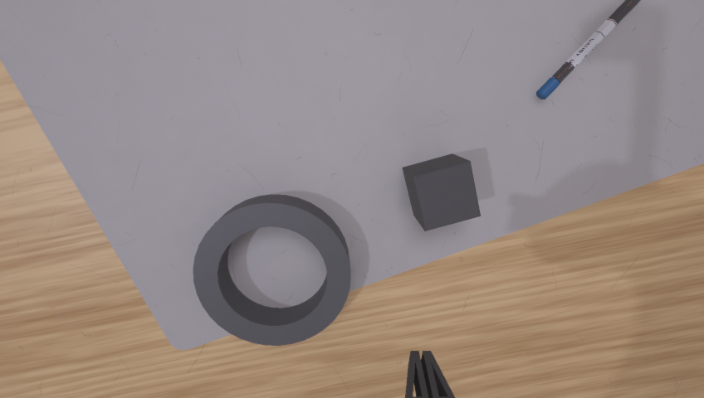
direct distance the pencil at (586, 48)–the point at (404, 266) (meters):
0.195
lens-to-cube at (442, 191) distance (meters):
0.227
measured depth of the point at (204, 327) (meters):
0.286
